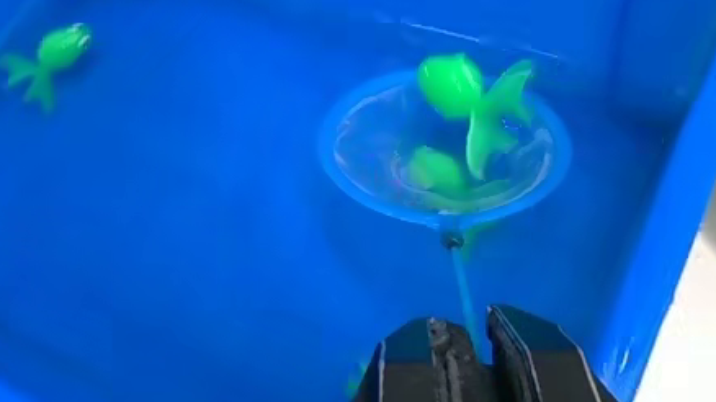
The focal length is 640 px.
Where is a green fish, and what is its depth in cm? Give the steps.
Pixel: (469, 90)
Edge pixels: (471, 173), (475, 64)
Span in the image = √((475 − 471)² + (173 − 64)²) = 109 px
Physical span ≈ 3.1 cm
Depth = focal length × physical span ÷ span in the image = 640 × 3.1 ÷ 109 = 18.2 cm
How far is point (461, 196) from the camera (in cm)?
18.5
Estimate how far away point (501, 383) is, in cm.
7.4
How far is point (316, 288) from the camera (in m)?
0.193
